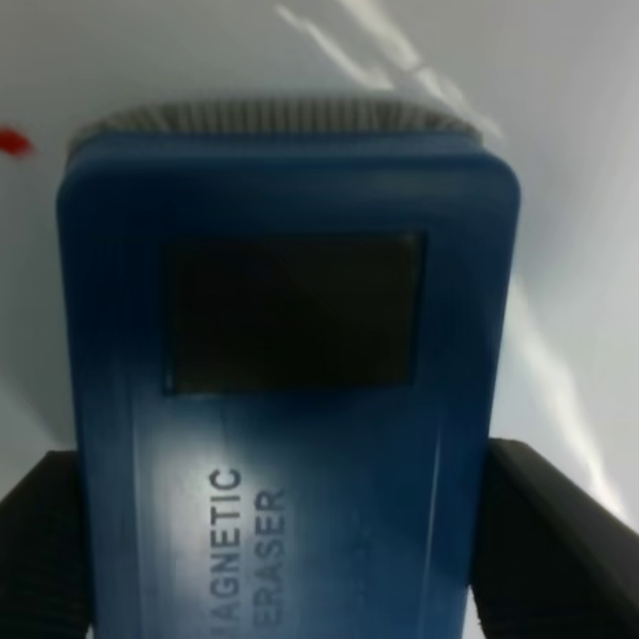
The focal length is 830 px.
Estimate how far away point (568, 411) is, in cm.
13.4
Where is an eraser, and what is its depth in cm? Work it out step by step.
Location: (286, 378)
Edges: (73, 384), (492, 384)
Size in the image = 492 - 73 = 419 px
True size: about 5.2 cm
Depth = focal length * true size / size in the image = 830 * 5.2 / 419 = 10.3 cm
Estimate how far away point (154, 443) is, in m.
0.104
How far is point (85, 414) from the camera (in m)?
0.102
